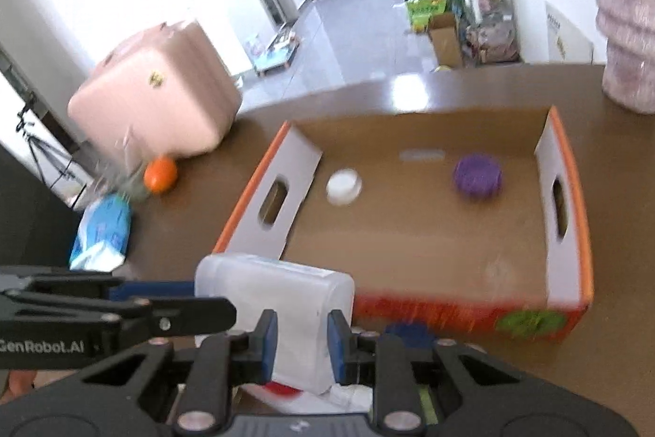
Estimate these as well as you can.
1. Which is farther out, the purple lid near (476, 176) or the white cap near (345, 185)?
The white cap
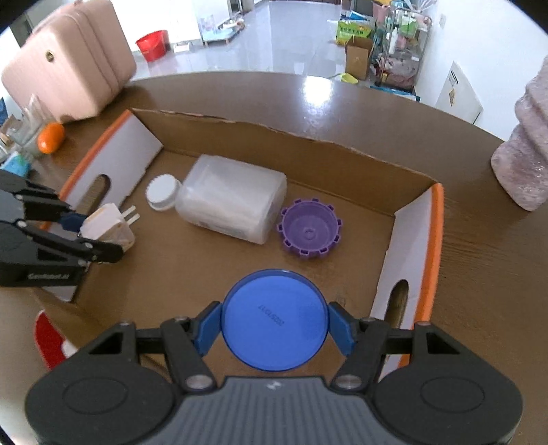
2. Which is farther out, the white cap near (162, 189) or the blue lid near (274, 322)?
The white cap
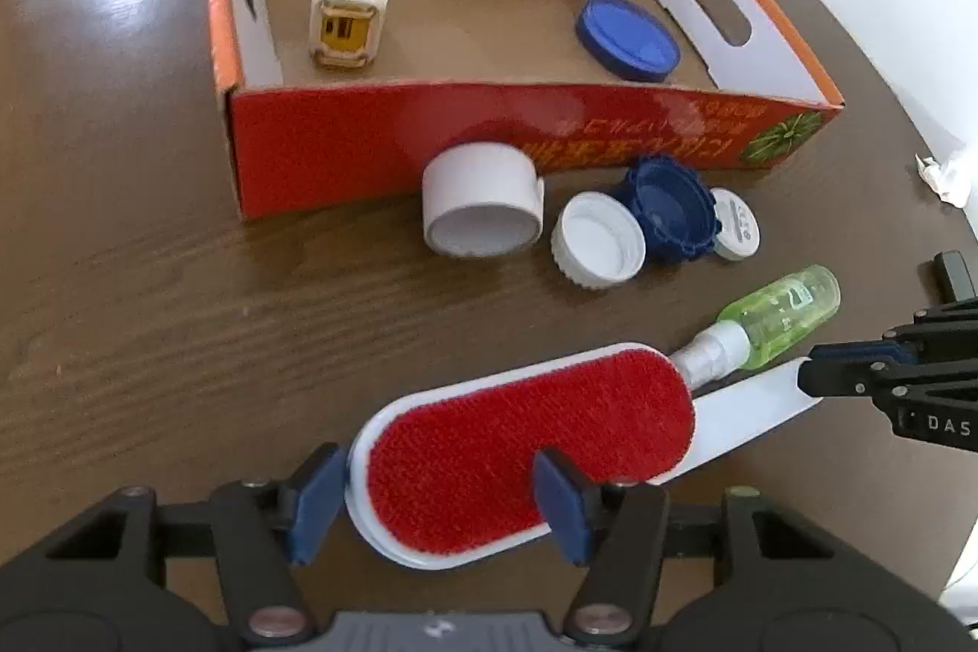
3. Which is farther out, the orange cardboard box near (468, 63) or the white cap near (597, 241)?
The orange cardboard box
